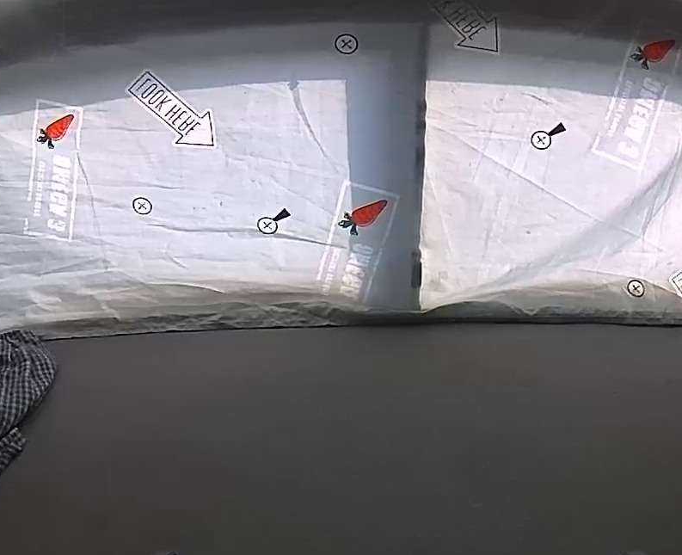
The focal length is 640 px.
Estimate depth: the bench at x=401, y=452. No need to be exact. 63 centimetres.
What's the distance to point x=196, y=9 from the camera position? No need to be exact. 80 centimetres.
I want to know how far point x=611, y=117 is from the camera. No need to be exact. 83 centimetres.
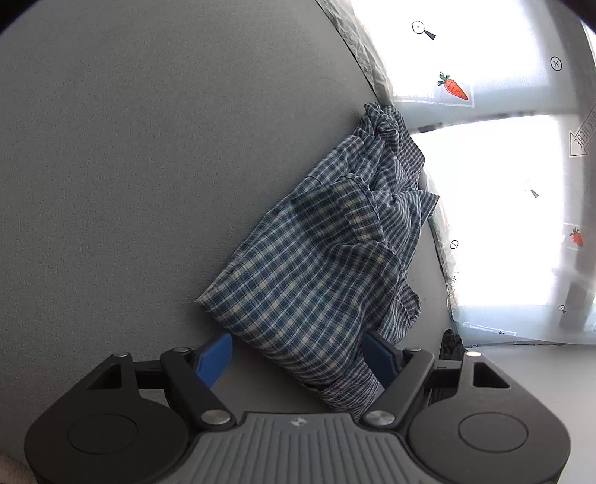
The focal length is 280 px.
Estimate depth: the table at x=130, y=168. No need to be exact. 17 centimetres.
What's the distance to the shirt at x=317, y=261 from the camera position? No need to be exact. 27 centimetres.
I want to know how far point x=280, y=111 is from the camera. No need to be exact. 29 centimetres.
